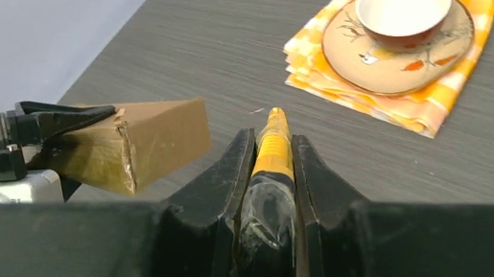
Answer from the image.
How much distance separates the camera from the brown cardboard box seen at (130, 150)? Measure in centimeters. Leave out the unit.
27

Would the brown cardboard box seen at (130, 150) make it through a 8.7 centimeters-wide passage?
yes

